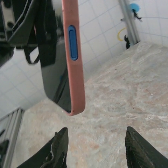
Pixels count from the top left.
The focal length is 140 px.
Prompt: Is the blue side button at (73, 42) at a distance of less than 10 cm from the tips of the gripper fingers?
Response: Yes

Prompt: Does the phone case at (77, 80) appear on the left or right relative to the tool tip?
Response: Left

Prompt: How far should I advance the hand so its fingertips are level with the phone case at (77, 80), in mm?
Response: Around 15 mm

